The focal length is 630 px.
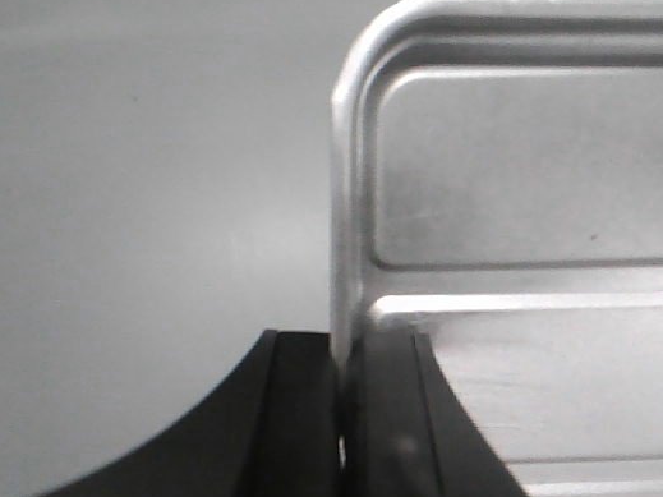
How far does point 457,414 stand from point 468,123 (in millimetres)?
64

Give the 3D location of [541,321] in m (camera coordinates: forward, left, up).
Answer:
(0.143, -0.047, -0.016)

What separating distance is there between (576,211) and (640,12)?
0.133 feet

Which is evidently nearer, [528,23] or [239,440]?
[239,440]

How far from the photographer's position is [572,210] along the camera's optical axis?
136mm

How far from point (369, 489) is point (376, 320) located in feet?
0.199

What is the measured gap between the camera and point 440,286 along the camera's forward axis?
0.453 ft

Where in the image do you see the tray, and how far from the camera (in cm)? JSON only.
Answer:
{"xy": [552, 220], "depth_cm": 13.6}

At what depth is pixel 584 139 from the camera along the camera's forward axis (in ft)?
0.433

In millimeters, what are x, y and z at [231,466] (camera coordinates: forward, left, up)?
(70, 11, -24)

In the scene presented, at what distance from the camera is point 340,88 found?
0.391ft

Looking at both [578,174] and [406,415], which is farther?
[578,174]

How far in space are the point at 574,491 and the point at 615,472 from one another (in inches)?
0.43

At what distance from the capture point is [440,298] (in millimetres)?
139

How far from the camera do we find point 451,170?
130 millimetres

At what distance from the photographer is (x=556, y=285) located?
0.141 metres

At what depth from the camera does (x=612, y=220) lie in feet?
0.449
